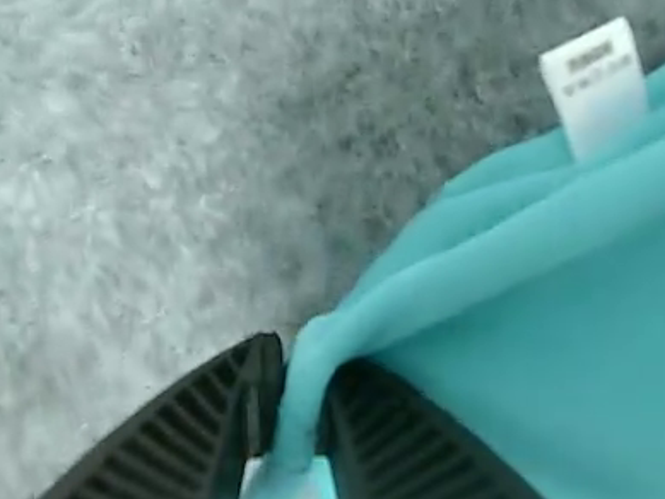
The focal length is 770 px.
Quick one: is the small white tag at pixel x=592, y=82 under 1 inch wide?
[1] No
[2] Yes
2
